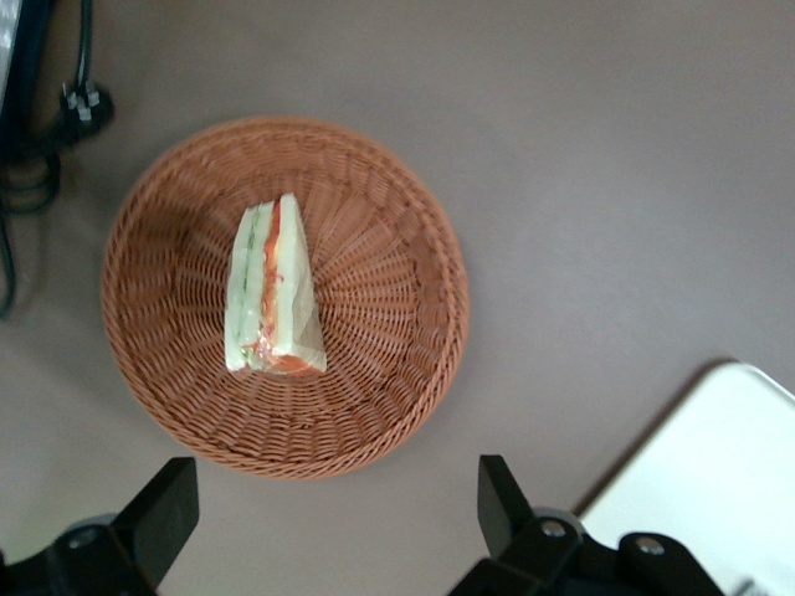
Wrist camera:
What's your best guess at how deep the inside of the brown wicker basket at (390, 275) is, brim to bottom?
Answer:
~5 centimetres.
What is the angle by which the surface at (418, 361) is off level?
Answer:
~60 deg.
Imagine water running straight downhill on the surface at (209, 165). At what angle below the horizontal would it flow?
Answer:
~53 deg.
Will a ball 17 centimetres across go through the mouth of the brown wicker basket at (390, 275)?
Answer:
Yes.
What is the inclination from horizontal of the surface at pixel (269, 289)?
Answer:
~41 deg.
